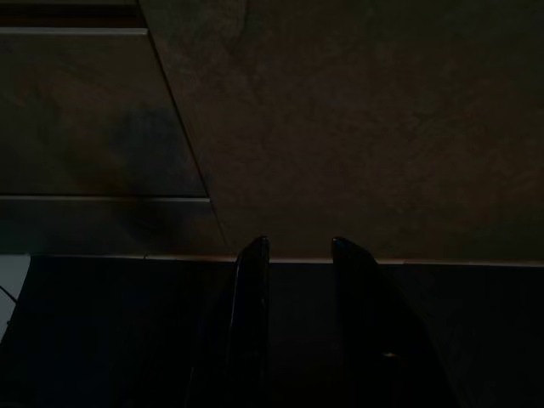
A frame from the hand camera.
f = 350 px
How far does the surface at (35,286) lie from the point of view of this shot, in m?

0.739

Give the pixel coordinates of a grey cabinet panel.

(357,127)

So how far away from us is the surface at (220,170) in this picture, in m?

0.405

